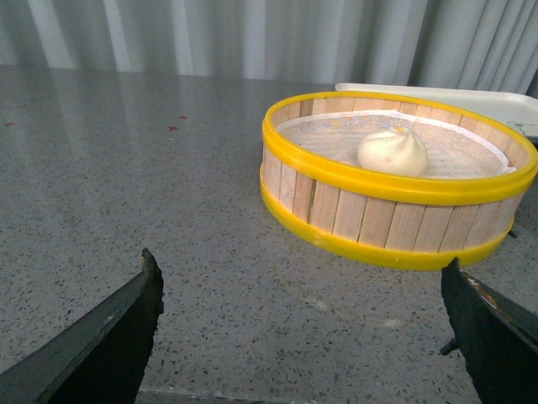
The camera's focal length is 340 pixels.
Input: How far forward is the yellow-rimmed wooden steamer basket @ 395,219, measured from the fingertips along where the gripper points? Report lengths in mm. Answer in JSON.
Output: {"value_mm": 100}
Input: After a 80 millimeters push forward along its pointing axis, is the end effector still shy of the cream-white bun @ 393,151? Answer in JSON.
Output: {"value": true}
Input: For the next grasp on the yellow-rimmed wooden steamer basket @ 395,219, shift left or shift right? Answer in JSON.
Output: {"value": "right"}
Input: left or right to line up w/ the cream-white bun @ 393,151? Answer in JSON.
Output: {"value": "right"}
